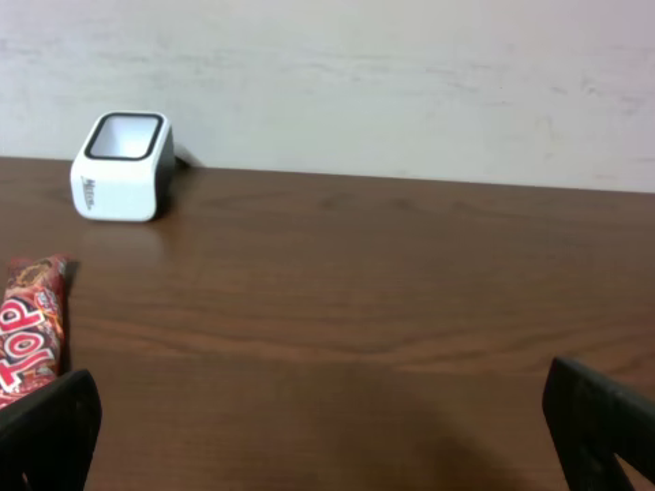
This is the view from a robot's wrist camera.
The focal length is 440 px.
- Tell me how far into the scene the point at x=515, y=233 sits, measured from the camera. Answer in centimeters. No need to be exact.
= 50
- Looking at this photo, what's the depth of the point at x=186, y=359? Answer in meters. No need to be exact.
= 0.31
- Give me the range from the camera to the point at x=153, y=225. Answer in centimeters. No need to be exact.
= 47
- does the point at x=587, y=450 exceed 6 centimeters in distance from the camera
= yes
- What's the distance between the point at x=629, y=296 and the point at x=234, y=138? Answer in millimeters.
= 479
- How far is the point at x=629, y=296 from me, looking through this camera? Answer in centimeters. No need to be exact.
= 41
